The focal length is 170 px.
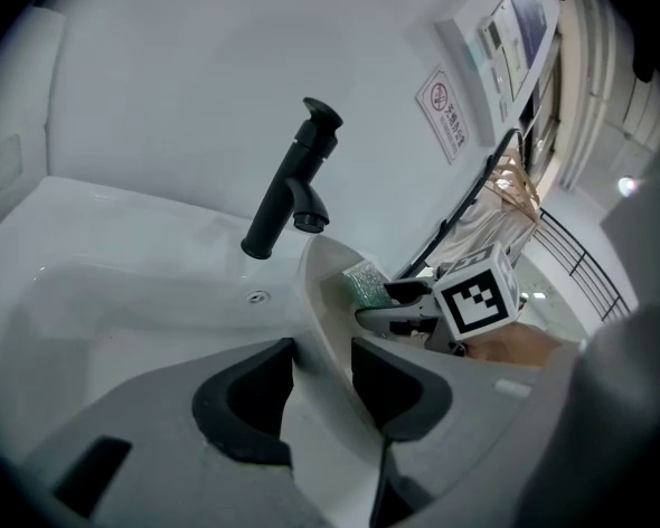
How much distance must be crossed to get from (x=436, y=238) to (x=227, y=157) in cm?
65.4

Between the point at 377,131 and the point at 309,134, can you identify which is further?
the point at 377,131

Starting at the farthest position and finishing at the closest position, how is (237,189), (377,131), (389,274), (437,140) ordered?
(389,274), (437,140), (377,131), (237,189)

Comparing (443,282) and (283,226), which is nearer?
(443,282)

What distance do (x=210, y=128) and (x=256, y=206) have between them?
141 millimetres

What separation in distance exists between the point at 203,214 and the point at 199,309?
0.430 ft

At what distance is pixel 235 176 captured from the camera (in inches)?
8.64

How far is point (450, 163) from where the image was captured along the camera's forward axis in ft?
1.286

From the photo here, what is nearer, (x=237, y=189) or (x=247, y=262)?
(x=247, y=262)

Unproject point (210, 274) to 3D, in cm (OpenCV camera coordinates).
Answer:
(-13.8, 1.3, 17.1)

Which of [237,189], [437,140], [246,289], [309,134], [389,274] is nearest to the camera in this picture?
[309,134]

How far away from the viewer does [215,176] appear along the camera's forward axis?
204mm

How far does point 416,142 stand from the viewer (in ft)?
1.016

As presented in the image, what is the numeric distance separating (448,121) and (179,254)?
0.595m

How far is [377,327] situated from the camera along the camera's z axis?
212 mm

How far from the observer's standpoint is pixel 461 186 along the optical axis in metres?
0.473

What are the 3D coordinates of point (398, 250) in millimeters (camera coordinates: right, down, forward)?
(238, -47, 562)

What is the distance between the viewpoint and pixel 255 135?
193 mm

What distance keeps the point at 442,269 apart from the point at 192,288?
0.977 ft

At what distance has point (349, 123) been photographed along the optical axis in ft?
0.779

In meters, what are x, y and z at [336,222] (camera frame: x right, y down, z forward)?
(0.014, -0.095, 0.373)

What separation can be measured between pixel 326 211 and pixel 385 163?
0.288m

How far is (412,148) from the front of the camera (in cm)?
31.6
